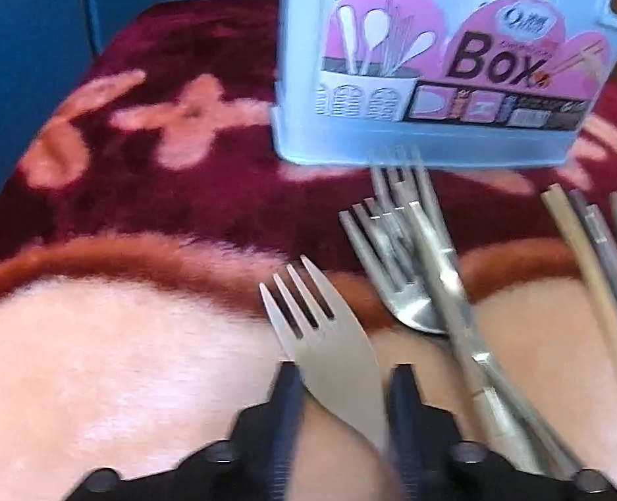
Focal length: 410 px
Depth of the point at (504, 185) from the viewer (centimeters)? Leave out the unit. 19.9
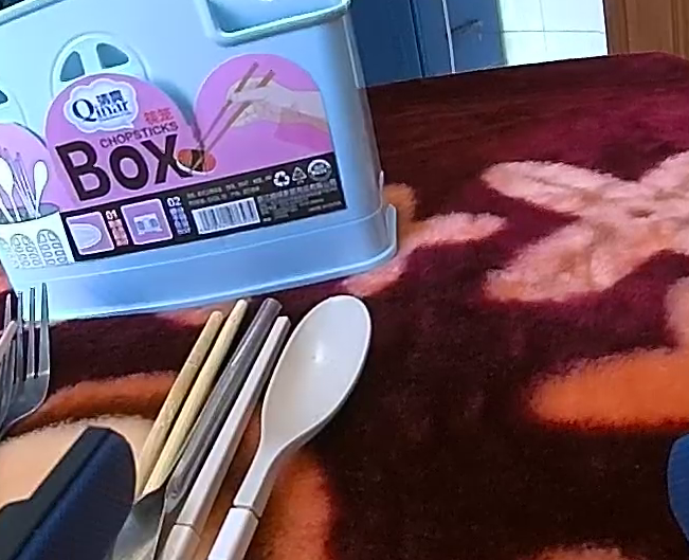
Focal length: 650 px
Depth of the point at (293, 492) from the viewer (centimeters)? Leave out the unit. 15.8
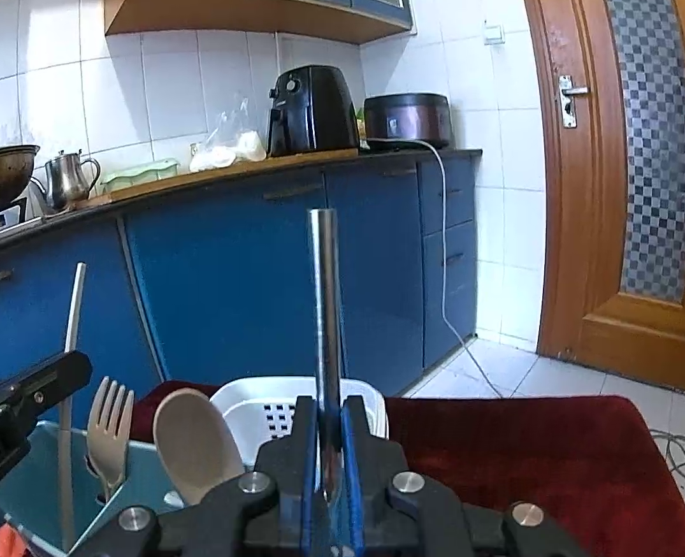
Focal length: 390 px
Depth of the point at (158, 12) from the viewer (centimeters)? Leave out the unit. 82.4
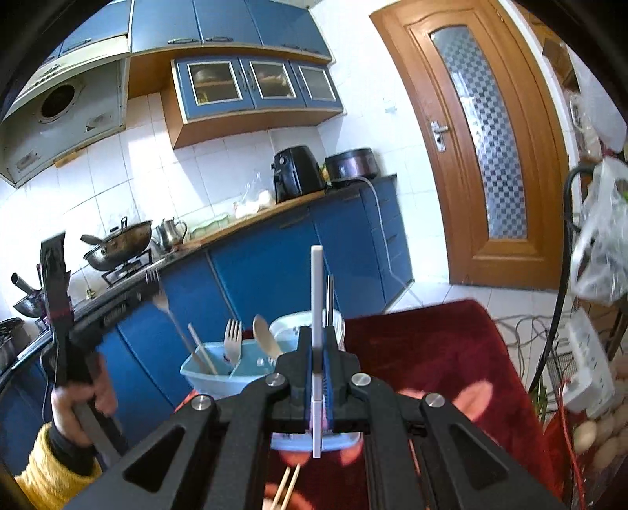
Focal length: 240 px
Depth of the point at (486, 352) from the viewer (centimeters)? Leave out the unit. 28.3
